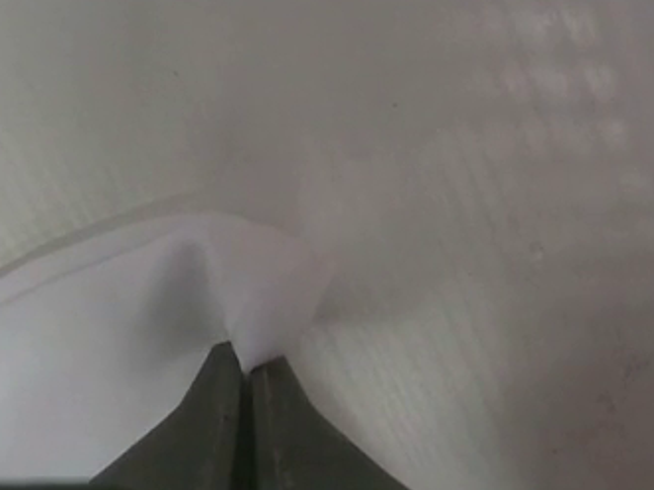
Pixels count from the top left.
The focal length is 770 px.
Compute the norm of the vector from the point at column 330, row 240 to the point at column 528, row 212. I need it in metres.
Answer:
They're about 0.04 m apart.
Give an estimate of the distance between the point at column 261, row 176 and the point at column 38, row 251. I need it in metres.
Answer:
Around 0.05 m, point to point.
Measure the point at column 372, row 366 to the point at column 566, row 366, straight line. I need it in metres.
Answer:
I get 0.04 m.
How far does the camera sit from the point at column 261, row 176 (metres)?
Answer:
About 0.15 m.
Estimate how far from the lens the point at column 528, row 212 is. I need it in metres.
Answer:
The depth is 0.15 m.
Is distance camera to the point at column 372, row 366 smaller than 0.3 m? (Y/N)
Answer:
Y
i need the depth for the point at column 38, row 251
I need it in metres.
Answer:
About 0.16 m.
